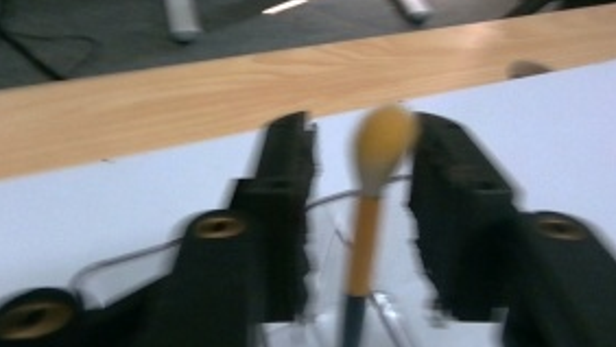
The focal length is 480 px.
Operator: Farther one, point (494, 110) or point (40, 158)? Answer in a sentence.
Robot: Point (494, 110) is the farther one.
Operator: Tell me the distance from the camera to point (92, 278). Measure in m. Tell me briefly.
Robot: 0.235 m.
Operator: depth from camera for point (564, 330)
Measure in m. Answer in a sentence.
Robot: Its depth is about 0.057 m.
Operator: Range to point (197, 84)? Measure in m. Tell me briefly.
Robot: Somewhere near 0.354 m.
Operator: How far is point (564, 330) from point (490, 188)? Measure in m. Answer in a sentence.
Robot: I get 0.026 m.
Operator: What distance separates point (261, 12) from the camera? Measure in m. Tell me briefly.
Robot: 1.448 m or so.
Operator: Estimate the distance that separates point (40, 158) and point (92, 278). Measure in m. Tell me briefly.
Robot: Straight line: 0.107 m.
